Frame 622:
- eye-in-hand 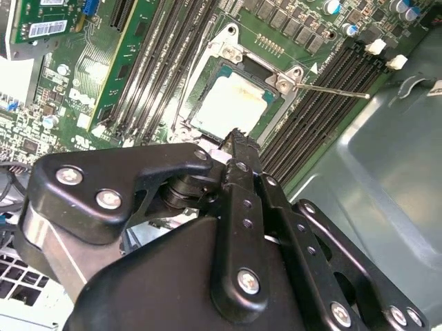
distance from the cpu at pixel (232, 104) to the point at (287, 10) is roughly 2.8 inches
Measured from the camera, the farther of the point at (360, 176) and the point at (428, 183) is the point at (360, 176).
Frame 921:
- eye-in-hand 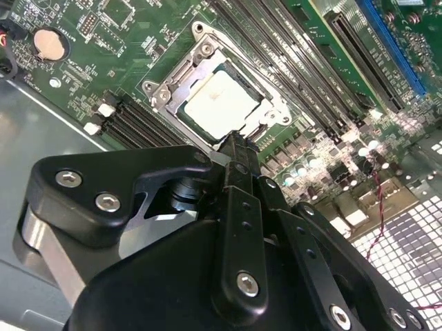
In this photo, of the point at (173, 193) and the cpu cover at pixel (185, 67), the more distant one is the cpu cover at pixel (185, 67).
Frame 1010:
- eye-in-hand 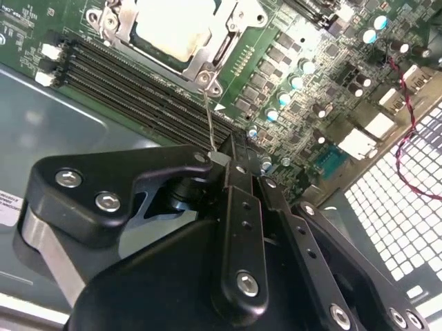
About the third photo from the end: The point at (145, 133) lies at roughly 8.7 inches from the camera.
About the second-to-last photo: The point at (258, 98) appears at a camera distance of 8.1 inches.
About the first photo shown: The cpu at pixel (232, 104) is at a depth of 8.0 inches.
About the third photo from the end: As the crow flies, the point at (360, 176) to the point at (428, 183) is 1.8 inches.
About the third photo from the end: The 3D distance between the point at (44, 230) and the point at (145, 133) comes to 6.3 inches.
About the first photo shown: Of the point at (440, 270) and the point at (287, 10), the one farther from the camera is the point at (287, 10).
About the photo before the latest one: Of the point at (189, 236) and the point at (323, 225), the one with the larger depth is the point at (323, 225).
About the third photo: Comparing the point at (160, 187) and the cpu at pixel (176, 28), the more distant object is the cpu at pixel (176, 28).
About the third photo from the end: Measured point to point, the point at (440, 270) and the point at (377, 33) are 5.9 inches apart.
